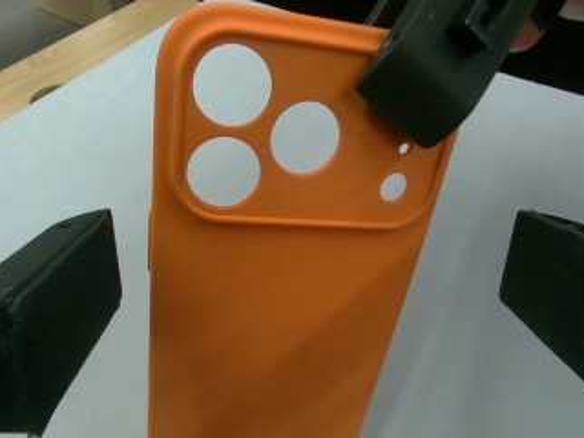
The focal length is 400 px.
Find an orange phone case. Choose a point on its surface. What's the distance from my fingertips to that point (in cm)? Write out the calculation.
Where the fingertips would meet: at (301, 245), depth ≈ 11.4 cm
Orange phone case: at (283, 269), depth ≈ 9.4 cm
Forward = object depth − fingertip depth = 9.4 − 11.4 = -2.0 cm
Right of the fingertips ≈ -0.6 cm
Down from the fingertips ≈ 0.4 cm
Distance = √(forward² + right² + down²) = √((-2.0)² + (-0.6)² + 0.4²) = 2.1 cm
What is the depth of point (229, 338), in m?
0.103
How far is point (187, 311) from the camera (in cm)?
9.8
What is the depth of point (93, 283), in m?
0.079
